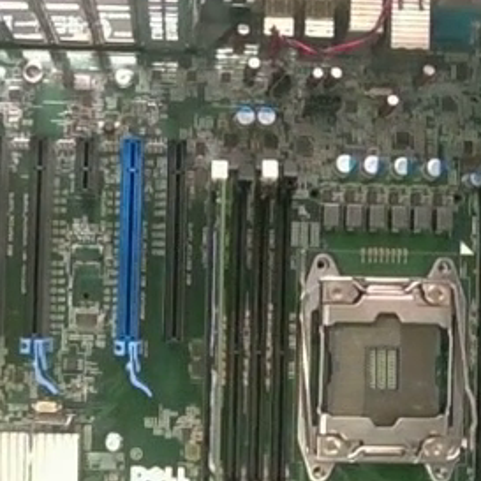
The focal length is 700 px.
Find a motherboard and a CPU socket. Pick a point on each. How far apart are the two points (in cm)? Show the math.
Motherboard: at (238, 289), depth ≈ 31.5 cm
CPU socket: at (388, 397), depth ≈ 31.4 cm
Difference in the image plane ≈ 8.4 cm
Depth difference = 31.5 - 31.4 = 0.1 cm
Distance = sqrt(difference in the image plane^2 + depth difference^2) = sqrt(8.4^2 + 0.1^2) = 8.4 cm
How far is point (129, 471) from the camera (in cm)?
31.3
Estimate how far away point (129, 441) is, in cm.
31.4
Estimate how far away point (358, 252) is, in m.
0.318
